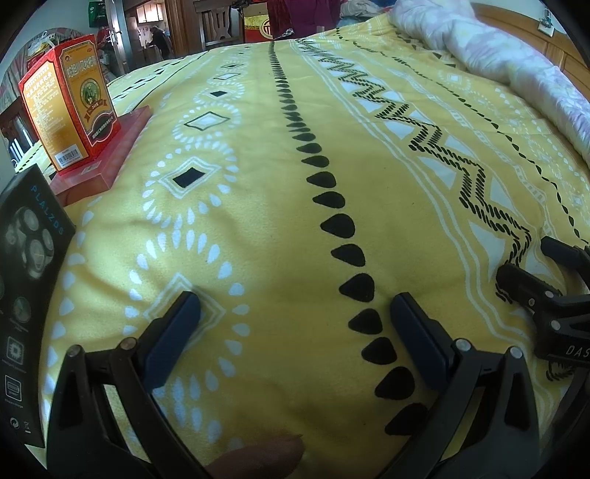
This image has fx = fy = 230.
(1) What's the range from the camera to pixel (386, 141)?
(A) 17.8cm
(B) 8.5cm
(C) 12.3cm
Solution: (A) 17.8cm
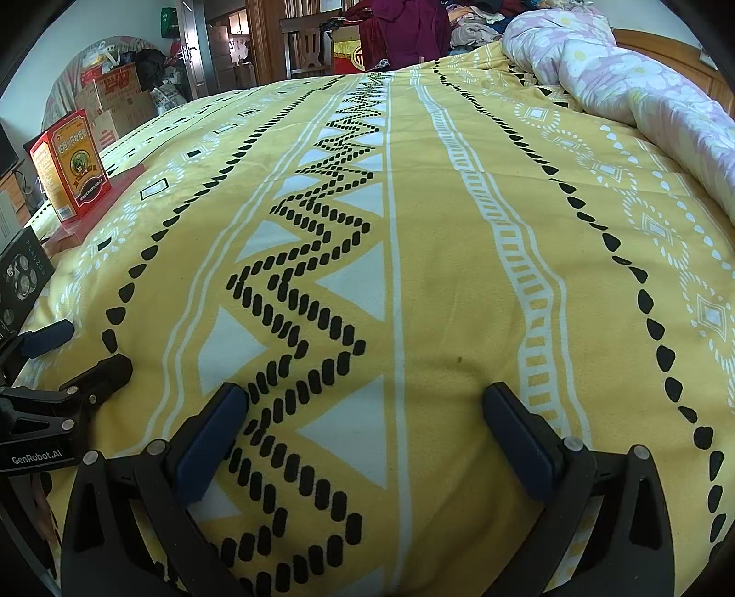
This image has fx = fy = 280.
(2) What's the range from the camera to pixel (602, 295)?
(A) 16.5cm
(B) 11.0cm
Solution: (B) 11.0cm
